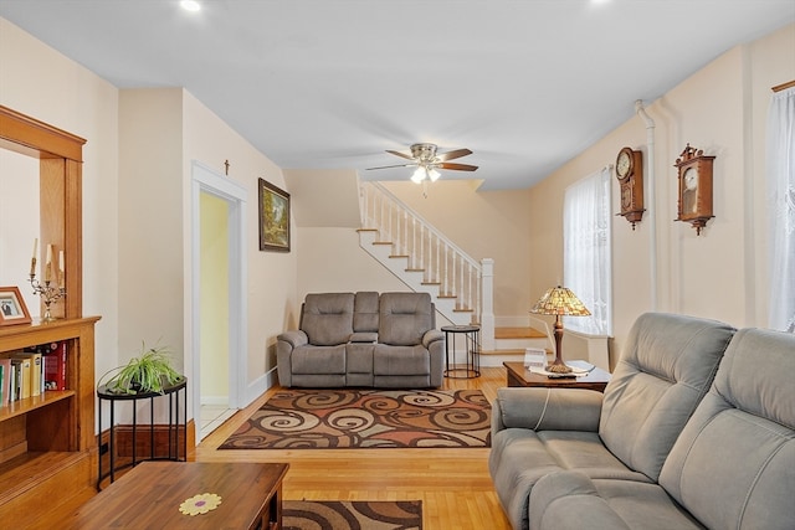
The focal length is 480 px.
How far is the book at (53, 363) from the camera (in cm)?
273.4
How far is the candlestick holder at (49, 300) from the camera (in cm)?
266.6
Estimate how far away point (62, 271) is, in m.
2.748
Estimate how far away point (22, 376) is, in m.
2.523
